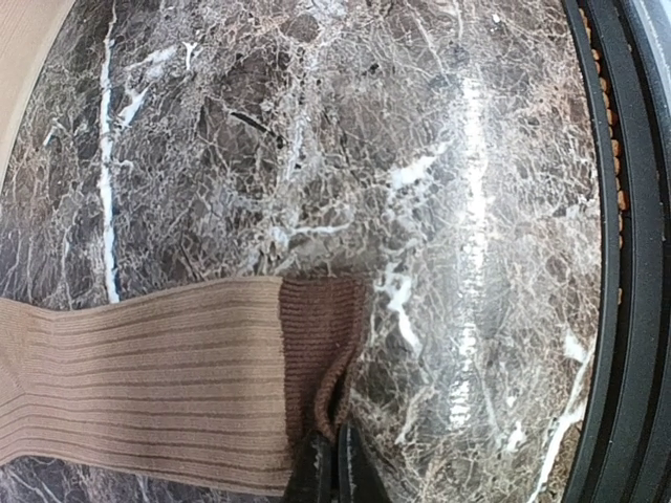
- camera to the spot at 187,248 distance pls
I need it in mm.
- 128 mm.
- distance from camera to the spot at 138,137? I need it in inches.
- The camera is 5.3 in from the spot at 138,137.
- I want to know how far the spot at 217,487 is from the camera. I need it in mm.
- Roughly 115 mm.
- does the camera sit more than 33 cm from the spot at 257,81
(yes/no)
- no
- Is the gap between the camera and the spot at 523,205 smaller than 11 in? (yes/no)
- yes
